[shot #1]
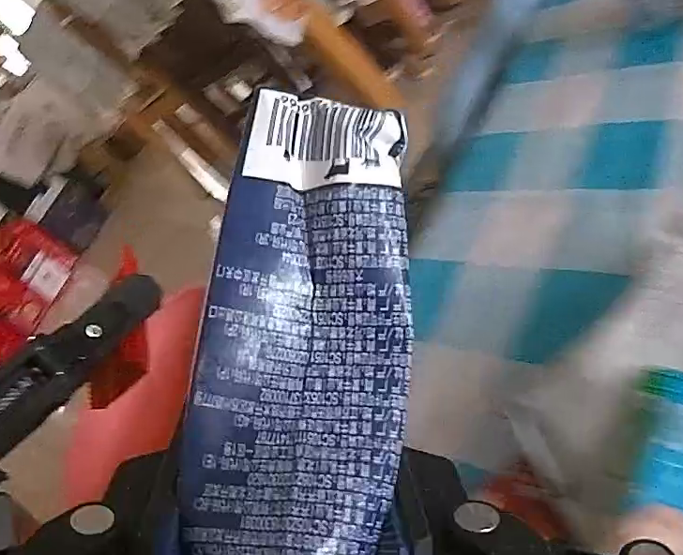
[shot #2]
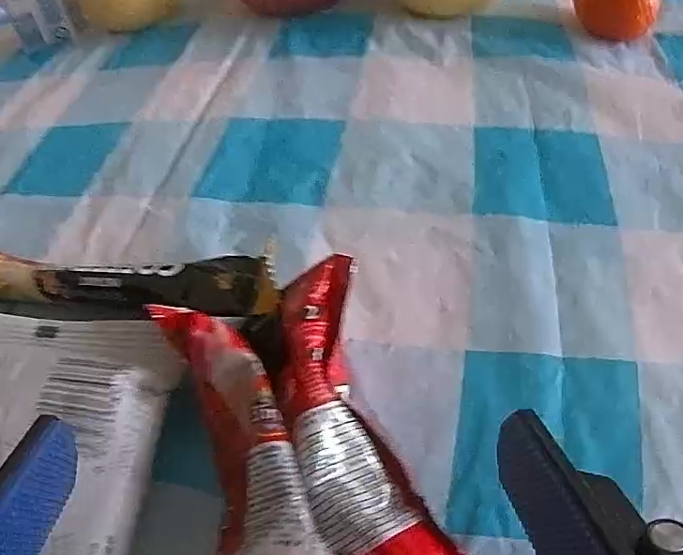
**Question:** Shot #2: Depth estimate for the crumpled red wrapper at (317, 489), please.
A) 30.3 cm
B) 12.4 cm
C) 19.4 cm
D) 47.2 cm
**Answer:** B

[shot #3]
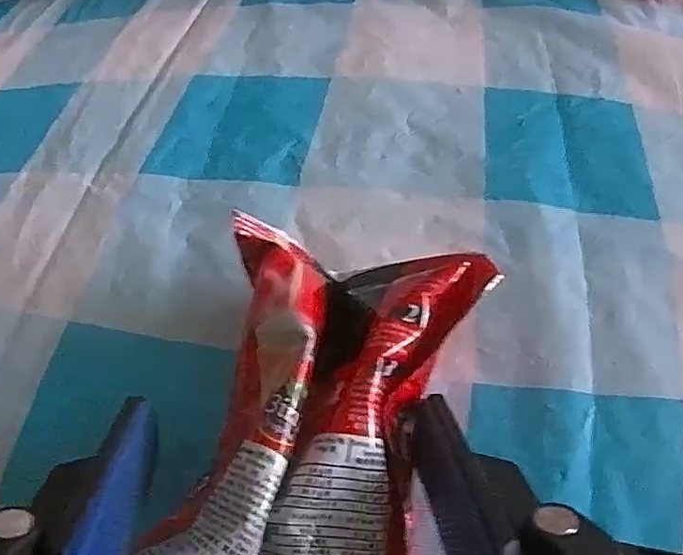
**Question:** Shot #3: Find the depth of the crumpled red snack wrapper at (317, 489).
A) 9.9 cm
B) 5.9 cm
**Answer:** A

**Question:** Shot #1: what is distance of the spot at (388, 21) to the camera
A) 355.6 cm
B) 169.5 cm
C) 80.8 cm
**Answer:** B

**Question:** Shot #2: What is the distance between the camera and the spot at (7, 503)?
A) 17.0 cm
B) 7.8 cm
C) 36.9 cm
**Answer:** B

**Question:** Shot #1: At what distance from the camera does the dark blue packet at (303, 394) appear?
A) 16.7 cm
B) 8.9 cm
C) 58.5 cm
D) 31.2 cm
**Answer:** B

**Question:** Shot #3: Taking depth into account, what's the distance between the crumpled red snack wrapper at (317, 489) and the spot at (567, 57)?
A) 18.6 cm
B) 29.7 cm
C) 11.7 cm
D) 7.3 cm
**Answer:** A

